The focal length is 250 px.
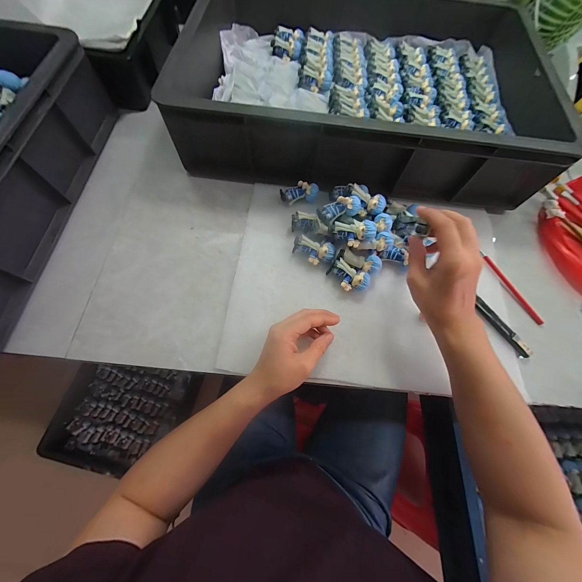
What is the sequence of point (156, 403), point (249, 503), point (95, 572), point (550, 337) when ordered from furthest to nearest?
1. point (156, 403)
2. point (550, 337)
3. point (249, 503)
4. point (95, 572)

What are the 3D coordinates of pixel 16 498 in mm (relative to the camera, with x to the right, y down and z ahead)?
(-1304, 986, 1168)

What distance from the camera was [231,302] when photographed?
1.122ft

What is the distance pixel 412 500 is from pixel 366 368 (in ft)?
2.077

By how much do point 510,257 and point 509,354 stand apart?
181 mm

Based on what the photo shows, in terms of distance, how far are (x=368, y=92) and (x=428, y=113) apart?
0.370ft

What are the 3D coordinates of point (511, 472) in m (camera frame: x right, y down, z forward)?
(0.208, 0.172, 0.232)

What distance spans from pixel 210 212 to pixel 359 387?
0.353 metres

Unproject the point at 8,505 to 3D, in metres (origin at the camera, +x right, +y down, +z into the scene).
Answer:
(-1.367, 1.036, 1.186)

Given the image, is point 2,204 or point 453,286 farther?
point 2,204

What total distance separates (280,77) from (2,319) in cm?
60.4

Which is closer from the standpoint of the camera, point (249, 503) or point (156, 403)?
point (249, 503)

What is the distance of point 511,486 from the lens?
232 mm

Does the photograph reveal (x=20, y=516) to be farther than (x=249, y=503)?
Yes

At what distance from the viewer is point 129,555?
193 millimetres

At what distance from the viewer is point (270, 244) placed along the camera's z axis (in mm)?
386

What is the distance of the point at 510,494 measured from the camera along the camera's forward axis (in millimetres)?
231

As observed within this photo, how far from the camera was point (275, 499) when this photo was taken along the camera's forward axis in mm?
272

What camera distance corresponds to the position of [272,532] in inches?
8.83

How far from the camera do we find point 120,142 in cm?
46.4

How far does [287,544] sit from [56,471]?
167.1 cm

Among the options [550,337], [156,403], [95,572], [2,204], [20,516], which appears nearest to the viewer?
[95,572]

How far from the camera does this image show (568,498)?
0.217m
